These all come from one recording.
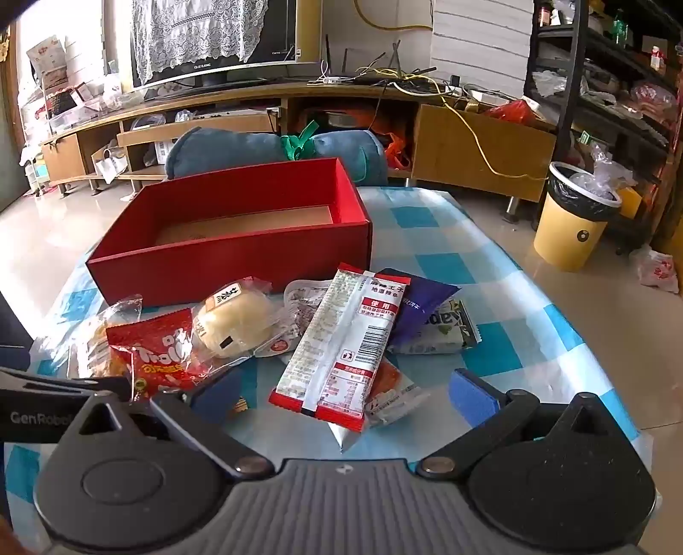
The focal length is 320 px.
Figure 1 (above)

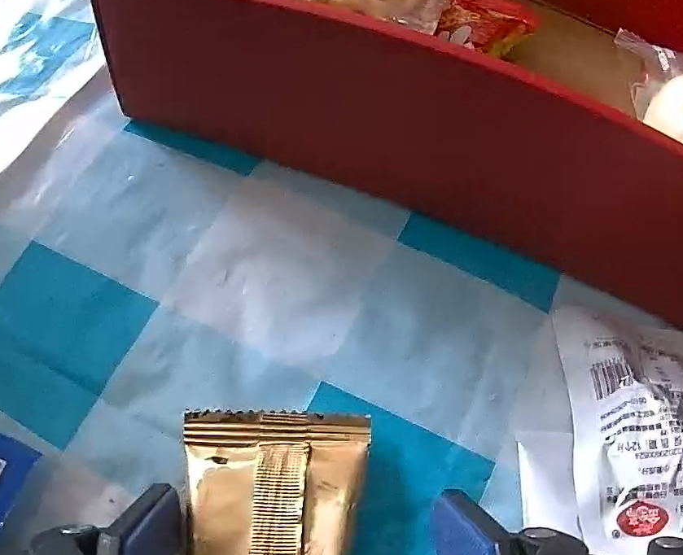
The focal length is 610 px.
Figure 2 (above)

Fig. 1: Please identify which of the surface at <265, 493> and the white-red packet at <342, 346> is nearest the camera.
surface at <265, 493>
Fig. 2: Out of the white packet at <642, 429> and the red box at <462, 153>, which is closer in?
white packet
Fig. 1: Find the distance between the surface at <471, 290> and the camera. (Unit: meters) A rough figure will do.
0.31
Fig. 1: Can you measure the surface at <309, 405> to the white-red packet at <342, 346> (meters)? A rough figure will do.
0.05
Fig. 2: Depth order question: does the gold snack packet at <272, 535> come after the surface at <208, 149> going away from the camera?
no
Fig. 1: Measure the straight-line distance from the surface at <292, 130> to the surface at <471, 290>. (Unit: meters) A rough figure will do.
0.81
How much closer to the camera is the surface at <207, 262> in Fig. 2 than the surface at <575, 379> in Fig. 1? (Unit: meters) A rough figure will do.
0.04
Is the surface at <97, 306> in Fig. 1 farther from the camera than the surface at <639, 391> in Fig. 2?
yes
